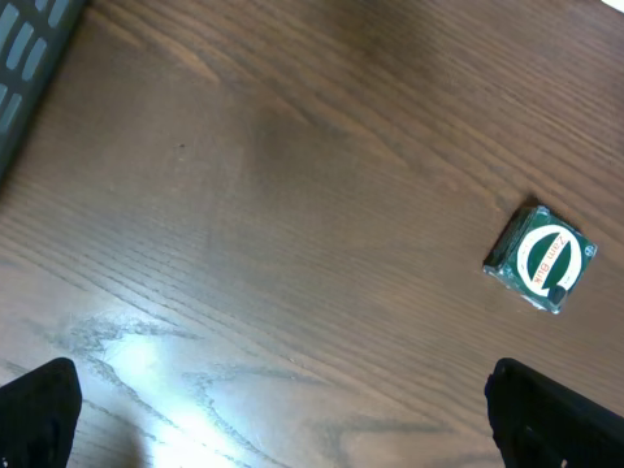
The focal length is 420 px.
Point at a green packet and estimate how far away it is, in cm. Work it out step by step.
Location: (541, 255)
Edge pixels: (505, 233), (577, 281)
Apparent size = sqrt((577 - 505)^2 + (281 - 233)^2) = 87 px
Real size: about 6.6 cm
Depth = focal length * real size / apparent size = 420 * 6.6 / 87 = 31.9 cm
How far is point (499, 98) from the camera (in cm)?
34.4
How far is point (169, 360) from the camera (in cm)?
31.9
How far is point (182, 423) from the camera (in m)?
0.32
